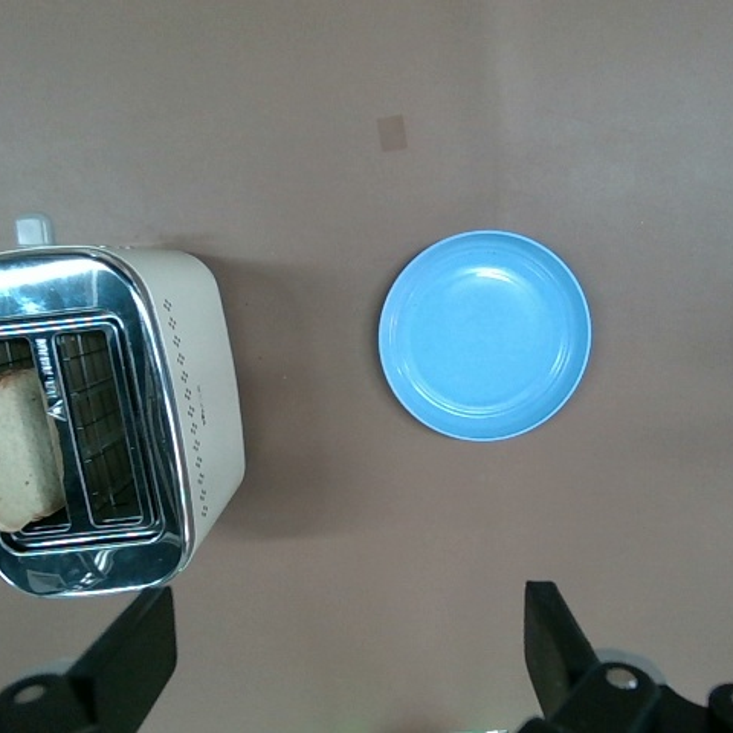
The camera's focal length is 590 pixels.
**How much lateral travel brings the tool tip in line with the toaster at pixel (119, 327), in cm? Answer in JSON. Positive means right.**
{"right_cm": -16.9}

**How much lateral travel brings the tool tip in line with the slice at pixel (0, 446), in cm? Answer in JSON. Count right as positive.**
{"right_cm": -24.4}

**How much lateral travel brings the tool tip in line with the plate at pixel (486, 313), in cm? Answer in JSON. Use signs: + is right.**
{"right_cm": 10.0}

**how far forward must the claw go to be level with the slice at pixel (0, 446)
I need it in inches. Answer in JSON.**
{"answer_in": 8.5}

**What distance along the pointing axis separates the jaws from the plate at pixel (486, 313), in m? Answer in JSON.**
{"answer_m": 0.406}

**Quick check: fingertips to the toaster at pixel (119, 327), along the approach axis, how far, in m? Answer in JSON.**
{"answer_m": 0.232}

